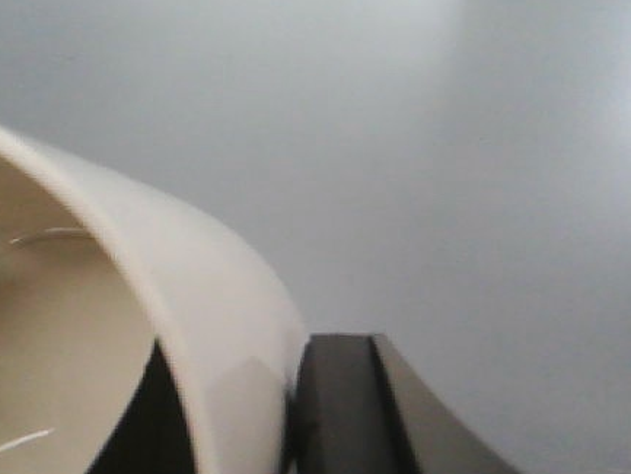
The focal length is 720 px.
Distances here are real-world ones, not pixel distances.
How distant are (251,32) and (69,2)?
52.4 centimetres

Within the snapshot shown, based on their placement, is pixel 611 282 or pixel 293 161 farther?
pixel 293 161

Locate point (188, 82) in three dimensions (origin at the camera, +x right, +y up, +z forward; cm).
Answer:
(-29.0, 35.6, 162.7)

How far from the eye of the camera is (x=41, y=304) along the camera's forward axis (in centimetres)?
16.1

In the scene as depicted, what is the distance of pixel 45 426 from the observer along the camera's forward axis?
16.2cm

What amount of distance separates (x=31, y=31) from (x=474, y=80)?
1099mm

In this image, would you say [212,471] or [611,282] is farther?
[611,282]

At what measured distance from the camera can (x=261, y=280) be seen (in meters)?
0.128

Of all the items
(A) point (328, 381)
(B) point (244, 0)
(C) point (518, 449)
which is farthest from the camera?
(B) point (244, 0)

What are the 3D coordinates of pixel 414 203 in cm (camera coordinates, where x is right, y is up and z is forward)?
(18.7, 6.5, 137.9)

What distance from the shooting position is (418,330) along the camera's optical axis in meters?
1.223

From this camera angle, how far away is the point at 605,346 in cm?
119.0

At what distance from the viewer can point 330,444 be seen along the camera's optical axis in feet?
0.308

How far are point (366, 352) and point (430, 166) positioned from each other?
52.79 inches

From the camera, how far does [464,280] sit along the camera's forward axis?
1.273 metres

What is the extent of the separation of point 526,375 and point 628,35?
34.22 inches

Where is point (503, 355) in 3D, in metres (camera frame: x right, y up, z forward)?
(0.297, -0.186, 1.190)

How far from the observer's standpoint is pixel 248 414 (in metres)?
0.090

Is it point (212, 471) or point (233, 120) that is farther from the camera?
point (233, 120)

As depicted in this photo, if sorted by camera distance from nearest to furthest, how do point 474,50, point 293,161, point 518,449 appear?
point 518,449 → point 293,161 → point 474,50

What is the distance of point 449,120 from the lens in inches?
59.04

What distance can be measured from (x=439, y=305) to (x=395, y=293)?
75 mm

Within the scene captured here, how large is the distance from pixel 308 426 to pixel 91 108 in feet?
5.284
